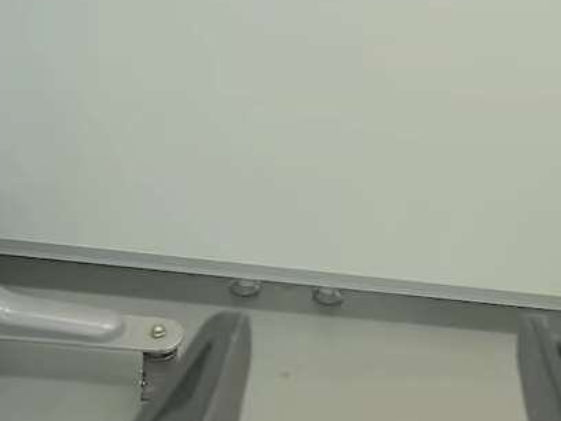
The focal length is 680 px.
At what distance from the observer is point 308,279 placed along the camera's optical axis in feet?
2.509

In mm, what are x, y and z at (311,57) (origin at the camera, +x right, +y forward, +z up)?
(31, 643, 140)

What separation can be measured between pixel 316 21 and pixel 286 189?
171 mm

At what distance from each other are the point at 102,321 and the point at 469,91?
0.405 meters

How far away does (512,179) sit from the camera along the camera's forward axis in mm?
687

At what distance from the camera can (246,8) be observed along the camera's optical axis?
626 mm

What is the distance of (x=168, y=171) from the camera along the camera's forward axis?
2.323ft

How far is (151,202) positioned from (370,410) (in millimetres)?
311

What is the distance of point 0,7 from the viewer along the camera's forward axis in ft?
2.098

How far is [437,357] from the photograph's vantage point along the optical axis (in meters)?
0.703

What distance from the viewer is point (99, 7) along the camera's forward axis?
2.078ft

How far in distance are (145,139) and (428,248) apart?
1.037 ft

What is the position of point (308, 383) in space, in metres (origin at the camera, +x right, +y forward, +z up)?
(0.028, 0.647, -0.169)

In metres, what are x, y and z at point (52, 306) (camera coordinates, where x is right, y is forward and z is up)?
(-0.204, 0.631, -0.088)

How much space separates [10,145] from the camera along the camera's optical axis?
70.4 cm

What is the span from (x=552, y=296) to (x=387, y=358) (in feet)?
0.725

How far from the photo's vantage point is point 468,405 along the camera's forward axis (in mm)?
645

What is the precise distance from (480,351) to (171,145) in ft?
1.296
